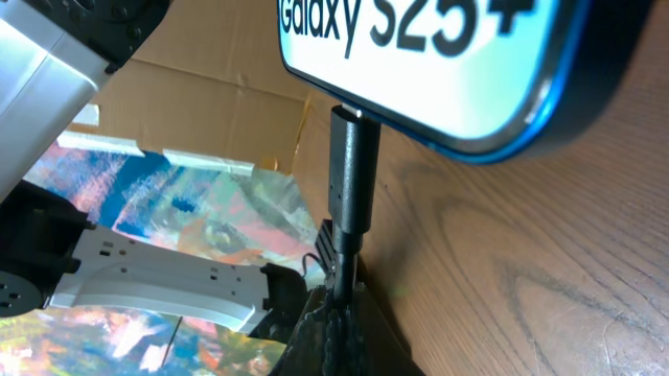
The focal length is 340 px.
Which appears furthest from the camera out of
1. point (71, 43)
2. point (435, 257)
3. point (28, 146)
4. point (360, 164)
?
point (435, 257)

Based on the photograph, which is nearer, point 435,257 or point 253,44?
point 435,257

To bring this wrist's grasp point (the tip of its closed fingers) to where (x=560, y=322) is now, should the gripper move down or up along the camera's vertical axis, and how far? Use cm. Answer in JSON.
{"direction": "down", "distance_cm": 6.3}

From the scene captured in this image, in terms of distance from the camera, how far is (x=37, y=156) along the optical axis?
0.223 m

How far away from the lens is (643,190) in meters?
0.211

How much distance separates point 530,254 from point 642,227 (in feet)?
0.254

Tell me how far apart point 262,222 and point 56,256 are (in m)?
0.768

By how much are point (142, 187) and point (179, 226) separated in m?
0.148

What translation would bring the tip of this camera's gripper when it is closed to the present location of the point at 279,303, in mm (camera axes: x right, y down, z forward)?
(-61, 104, 308)

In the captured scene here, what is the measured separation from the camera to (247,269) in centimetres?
39.9

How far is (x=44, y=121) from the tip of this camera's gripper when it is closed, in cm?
21.7

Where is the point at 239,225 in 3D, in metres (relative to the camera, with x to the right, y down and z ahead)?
(-0.276, 0.116, 1.025)

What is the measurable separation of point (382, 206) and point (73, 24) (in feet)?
1.299

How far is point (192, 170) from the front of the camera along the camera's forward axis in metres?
0.922

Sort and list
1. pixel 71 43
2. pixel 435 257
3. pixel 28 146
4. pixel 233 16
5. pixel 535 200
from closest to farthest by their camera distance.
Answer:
pixel 71 43 < pixel 28 146 < pixel 535 200 < pixel 435 257 < pixel 233 16

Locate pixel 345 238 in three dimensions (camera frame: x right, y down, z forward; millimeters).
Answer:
(4, 13, 84)

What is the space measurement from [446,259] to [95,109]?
813 mm

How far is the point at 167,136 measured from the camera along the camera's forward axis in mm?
834

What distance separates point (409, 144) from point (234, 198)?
0.670 meters

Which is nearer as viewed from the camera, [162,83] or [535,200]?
[535,200]

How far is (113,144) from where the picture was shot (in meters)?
0.811

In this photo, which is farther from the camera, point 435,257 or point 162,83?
point 162,83

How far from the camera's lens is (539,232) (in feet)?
0.878

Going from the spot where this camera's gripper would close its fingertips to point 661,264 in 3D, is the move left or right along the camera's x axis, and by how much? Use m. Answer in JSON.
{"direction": "right", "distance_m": 0.194}

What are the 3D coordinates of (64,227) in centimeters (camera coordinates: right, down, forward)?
(-23.7, 3.6, 29.9)

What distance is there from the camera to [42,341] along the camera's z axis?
1035 mm

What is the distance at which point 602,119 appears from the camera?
23.8 centimetres
